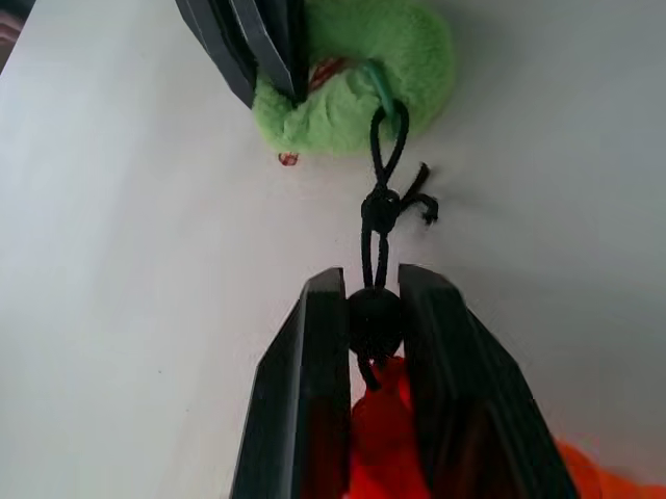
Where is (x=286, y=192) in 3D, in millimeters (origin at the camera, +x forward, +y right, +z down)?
(133, -15, -19)

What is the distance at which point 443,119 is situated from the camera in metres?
0.110

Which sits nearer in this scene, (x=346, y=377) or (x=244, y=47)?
(x=346, y=377)

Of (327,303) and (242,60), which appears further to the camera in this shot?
(242,60)

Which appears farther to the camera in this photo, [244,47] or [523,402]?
[244,47]

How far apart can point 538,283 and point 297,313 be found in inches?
2.08

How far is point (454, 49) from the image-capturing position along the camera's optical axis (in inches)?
4.35

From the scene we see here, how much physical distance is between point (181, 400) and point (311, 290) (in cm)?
8.2

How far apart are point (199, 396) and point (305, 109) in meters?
0.096

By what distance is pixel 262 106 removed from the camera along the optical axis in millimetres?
122

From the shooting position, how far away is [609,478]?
0.074 m

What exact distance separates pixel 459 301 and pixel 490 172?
0.041 m

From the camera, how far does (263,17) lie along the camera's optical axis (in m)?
0.110

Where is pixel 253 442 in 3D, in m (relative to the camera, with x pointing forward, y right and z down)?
(0.058, -0.011, 0.027)

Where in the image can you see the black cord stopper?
[375, 320]

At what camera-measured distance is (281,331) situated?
79 millimetres

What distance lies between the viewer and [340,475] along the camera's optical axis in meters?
0.065

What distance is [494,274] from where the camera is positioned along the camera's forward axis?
0.312 ft
